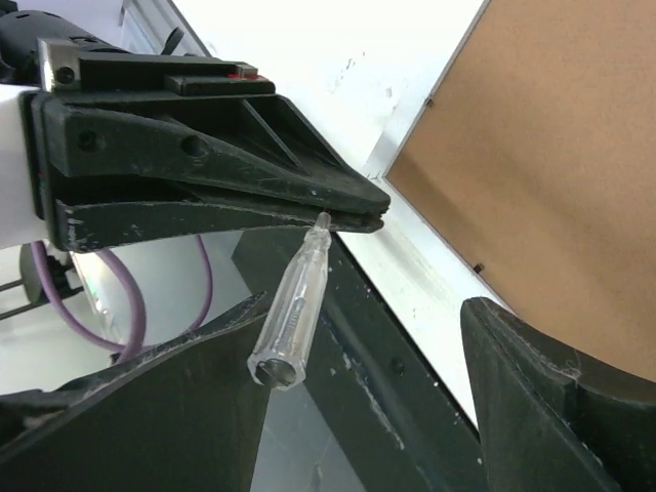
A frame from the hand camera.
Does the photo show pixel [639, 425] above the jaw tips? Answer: no
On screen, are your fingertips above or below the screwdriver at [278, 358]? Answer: above
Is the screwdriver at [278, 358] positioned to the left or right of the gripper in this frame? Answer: left
